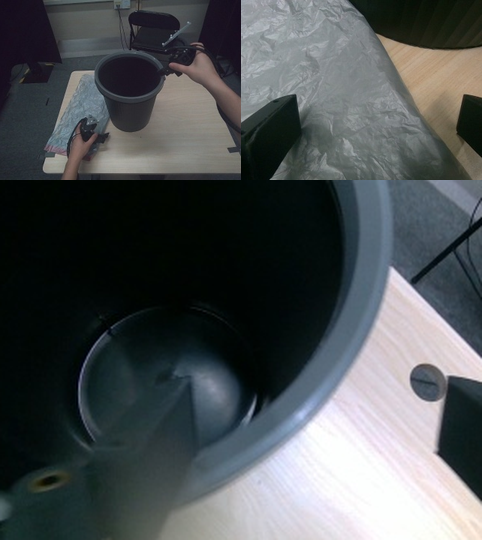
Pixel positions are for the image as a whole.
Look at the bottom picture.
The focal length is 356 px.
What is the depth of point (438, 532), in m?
0.385
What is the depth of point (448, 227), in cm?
140.8
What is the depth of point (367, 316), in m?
0.146
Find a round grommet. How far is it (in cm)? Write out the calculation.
Pixel: (425, 379)
Opposite edges: (428, 364), (428, 400)
Span in the image = 400 - 364 = 36 px
Real span ≈ 4.8 cm
Depth = focal length × real span / span in the image = 356 × 4.8 / 36 = 47.5 cm
